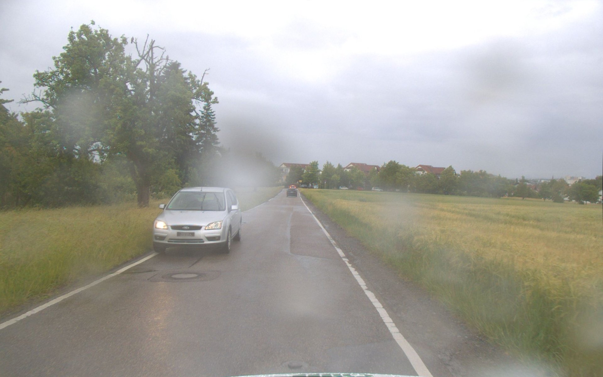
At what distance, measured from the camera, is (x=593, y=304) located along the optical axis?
15.2 ft

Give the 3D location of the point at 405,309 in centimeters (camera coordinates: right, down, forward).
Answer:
(131, 157, 674)

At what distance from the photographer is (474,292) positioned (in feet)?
21.4

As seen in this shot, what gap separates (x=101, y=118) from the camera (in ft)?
79.1

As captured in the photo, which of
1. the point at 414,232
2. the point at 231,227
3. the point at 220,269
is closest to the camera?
the point at 220,269

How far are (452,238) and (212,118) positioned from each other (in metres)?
72.8

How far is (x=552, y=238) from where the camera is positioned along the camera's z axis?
13.0 m

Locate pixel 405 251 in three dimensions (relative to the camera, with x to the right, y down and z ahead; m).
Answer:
(2.01, 1.27, 10.24)

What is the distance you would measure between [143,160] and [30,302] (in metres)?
21.2

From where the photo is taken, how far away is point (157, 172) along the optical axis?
2758 centimetres

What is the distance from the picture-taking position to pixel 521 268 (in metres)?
6.30

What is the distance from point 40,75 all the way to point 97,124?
18.5 ft

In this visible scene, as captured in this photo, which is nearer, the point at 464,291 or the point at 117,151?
the point at 464,291

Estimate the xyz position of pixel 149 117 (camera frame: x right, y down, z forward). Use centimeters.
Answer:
(-759, -313, 2461)

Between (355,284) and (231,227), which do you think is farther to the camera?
(231,227)

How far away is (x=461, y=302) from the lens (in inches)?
254

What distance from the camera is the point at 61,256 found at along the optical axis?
29.0 feet

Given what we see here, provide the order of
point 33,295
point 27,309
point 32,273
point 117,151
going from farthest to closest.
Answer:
point 117,151, point 32,273, point 33,295, point 27,309

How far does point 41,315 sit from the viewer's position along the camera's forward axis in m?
6.12

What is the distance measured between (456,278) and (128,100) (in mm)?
19709

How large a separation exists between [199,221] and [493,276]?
7.04 metres

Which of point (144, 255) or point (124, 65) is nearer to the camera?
point (144, 255)

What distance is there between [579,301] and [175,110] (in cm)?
2285
